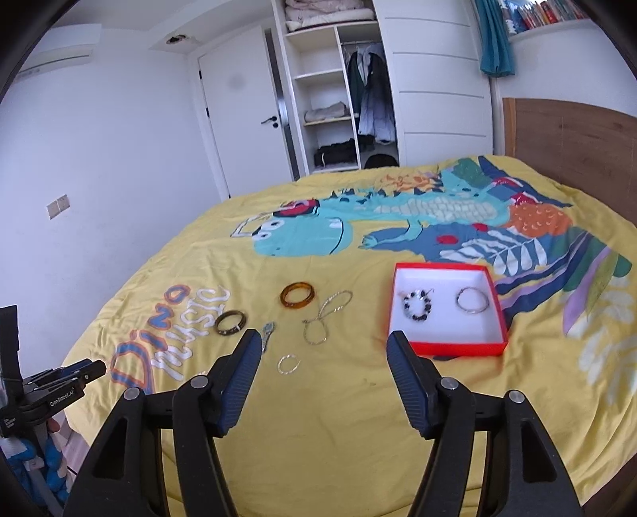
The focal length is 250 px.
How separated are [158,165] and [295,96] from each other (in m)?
1.254

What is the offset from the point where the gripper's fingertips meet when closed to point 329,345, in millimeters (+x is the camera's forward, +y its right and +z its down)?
(283, 7, 92)

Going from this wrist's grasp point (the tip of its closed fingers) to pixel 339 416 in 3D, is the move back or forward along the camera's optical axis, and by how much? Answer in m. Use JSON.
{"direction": "forward", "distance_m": 0.172}

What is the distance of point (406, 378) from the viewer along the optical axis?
0.276 feet

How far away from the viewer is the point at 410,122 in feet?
4.416

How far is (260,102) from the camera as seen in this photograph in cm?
173.0

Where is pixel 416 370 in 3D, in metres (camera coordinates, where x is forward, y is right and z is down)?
(0.081, 0.034, 0.037)

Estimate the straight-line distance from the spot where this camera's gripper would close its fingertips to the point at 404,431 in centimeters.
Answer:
24.1

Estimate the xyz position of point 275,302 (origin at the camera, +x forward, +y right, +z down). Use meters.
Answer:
(0.532, -0.107, 0.069)

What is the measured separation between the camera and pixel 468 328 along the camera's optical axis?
37.7 centimetres

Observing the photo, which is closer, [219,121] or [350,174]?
[350,174]

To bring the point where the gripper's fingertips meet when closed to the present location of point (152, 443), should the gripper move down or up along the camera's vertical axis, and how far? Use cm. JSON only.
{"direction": "down", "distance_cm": 1.9}

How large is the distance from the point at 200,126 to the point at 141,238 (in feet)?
4.540

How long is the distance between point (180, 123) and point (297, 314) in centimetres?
235.4

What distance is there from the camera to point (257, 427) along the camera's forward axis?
0.976ft

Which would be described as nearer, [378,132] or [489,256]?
[489,256]

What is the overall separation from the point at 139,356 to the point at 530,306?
2.736 ft

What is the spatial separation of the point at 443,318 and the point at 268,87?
2178mm

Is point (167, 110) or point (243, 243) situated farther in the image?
point (167, 110)

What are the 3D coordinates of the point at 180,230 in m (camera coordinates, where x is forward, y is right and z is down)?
(1.895, -1.280, -0.364)

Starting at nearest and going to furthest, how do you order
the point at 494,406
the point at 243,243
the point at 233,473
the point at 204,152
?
the point at 494,406
the point at 233,473
the point at 243,243
the point at 204,152

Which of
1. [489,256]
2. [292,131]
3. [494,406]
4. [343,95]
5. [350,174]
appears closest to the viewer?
[494,406]

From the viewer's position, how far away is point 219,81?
168.9 centimetres

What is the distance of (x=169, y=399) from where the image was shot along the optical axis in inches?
2.55

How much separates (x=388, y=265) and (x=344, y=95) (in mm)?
1837

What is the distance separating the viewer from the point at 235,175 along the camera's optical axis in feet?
7.524

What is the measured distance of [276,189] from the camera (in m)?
1.325
